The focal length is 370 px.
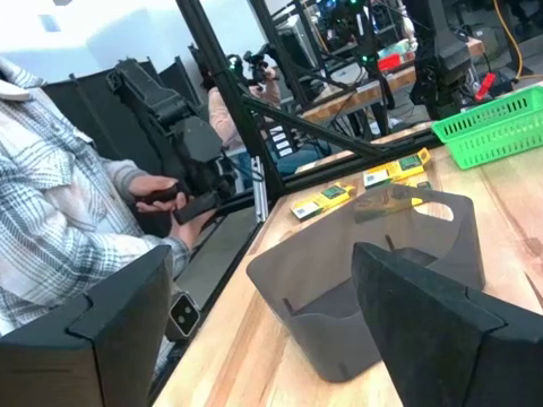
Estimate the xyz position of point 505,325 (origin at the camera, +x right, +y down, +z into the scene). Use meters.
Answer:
(0.039, 0.021, 0.065)

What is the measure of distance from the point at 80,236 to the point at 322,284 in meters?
0.339

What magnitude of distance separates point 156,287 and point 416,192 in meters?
0.374

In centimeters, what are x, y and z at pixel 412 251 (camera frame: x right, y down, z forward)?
(15.6, 5.4, 42.5)

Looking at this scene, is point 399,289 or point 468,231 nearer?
point 399,289

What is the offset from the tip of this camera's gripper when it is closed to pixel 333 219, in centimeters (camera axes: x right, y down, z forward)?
(6.8, -0.1, 31.1)

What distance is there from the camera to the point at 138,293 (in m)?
0.071

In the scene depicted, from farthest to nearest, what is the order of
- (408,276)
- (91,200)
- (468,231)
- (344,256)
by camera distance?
(91,200) > (344,256) > (468,231) > (408,276)

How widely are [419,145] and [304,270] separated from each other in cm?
39.9

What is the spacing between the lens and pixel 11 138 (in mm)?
533

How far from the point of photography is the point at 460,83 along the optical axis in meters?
0.656

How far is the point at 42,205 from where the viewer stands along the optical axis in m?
0.476

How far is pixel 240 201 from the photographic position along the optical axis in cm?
83.3

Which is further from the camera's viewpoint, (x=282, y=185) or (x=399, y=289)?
(x=282, y=185)

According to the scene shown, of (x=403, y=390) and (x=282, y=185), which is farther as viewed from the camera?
(x=282, y=185)

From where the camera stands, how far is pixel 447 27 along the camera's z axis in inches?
24.72

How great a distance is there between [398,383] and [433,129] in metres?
0.605

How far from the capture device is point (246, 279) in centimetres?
56.1

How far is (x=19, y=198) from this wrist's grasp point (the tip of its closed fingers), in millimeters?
486

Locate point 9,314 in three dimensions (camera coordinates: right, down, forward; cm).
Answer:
(-38.7, 16.5, 50.3)

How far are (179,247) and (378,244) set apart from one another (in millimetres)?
265

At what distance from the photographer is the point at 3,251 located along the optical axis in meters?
0.432

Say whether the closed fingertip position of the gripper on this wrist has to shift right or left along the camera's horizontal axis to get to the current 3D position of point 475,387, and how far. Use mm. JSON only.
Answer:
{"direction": "right", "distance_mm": 36}

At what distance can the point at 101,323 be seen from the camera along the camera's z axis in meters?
0.058

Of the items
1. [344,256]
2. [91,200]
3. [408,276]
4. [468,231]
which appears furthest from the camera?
[91,200]

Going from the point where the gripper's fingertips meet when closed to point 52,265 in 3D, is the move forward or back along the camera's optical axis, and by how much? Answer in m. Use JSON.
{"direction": "forward", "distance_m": 0.347}
